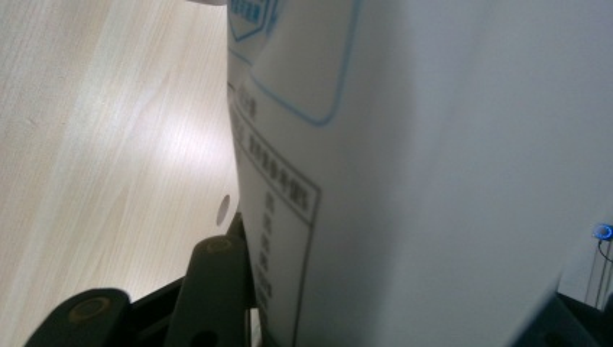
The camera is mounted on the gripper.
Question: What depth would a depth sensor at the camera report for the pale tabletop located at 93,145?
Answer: 171 mm

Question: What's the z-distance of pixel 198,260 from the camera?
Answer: 72 mm

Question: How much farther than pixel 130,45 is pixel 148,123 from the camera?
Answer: 39 mm

